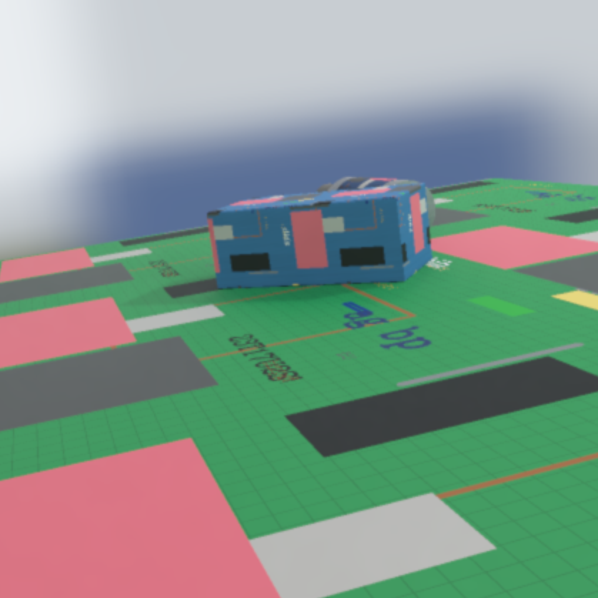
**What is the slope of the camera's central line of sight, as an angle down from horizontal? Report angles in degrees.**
about 12°

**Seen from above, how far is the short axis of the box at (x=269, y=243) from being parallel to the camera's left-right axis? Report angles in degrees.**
about 65°

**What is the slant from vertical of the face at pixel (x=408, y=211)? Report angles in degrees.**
about 0°

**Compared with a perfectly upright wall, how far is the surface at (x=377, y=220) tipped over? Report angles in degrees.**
about 0°

